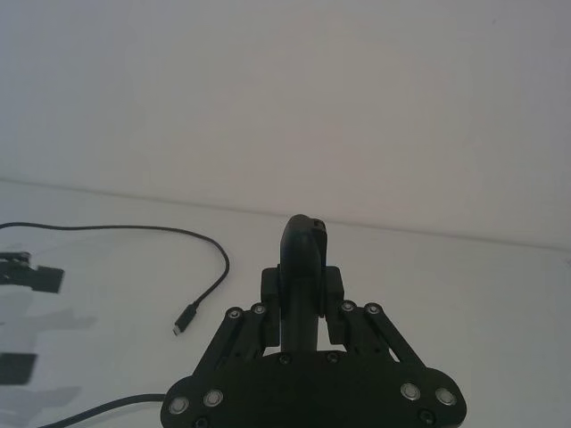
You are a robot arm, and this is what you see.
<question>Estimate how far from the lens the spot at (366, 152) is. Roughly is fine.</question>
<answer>Its depth is about 52 centimetres.</answer>
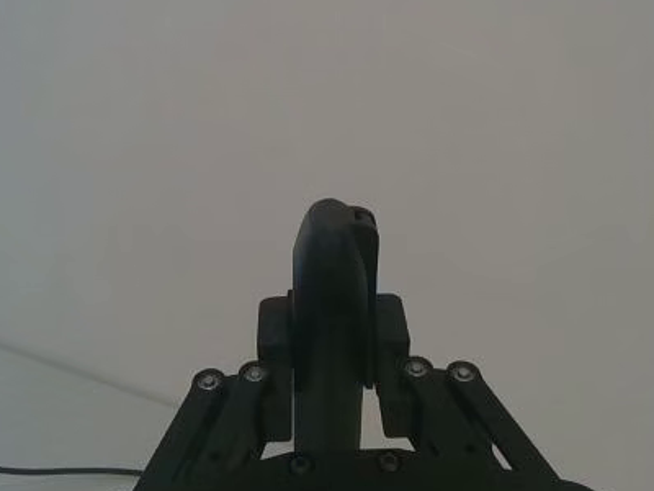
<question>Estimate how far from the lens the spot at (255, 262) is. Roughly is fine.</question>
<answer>Its depth is about 59 centimetres.</answer>
